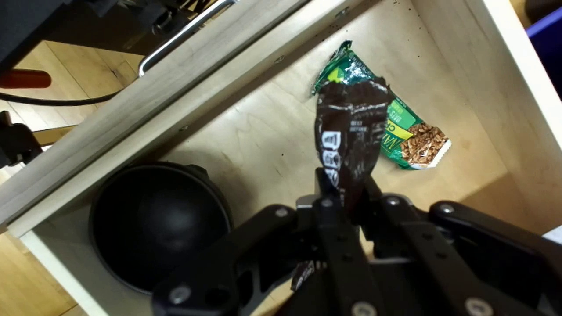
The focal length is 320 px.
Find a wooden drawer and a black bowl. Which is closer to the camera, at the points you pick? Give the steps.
Wooden drawer: at (448, 47), depth: about 26.6 cm
Black bowl: at (160, 212), depth: about 31.4 cm
Compare the depths: 26.6 < 31.4
Answer: wooden drawer
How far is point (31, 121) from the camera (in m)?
1.062
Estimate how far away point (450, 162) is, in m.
0.304
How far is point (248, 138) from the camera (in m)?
0.308
